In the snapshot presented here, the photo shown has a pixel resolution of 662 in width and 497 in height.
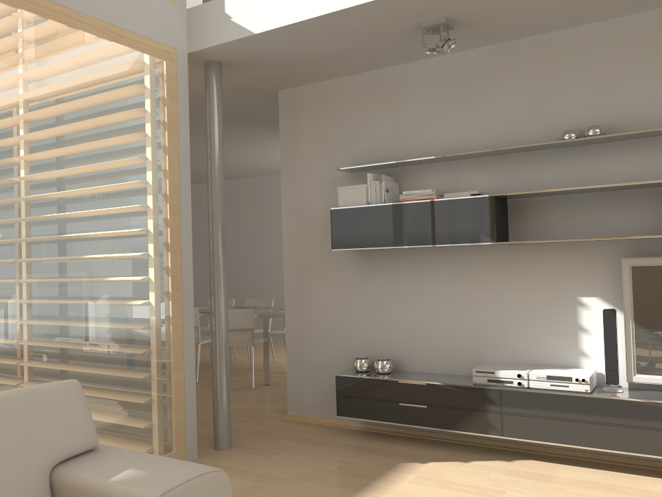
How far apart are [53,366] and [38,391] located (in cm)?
99

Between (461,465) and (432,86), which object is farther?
(432,86)

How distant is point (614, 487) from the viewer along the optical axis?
3321 mm

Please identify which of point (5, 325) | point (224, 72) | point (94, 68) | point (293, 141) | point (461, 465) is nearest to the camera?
point (5, 325)

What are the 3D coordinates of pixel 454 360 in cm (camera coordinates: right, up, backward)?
(86, -78, -424)

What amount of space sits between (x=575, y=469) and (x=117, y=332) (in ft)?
9.20

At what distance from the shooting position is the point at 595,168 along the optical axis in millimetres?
3771

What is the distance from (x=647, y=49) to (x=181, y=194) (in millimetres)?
3002

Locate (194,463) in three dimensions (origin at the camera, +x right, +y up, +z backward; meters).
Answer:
(-0.49, -0.77, -2.17)

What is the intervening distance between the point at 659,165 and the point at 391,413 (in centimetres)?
228

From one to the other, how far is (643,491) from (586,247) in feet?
4.62

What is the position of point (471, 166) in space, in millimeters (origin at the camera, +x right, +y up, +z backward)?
(965, 560, -4182)

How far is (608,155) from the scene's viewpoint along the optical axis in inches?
147

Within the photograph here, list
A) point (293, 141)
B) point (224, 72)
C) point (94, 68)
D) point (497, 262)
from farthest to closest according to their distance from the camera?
point (293, 141) → point (224, 72) → point (497, 262) → point (94, 68)

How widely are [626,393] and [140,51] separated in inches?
139

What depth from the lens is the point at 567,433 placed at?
357cm

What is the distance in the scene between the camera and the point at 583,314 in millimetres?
3807

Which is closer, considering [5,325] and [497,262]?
[5,325]

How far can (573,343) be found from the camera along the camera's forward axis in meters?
3.84

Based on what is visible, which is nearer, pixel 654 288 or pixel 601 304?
pixel 654 288

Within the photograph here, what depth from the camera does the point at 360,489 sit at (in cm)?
340

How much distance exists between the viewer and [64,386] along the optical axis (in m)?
2.32

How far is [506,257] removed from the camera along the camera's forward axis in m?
4.05
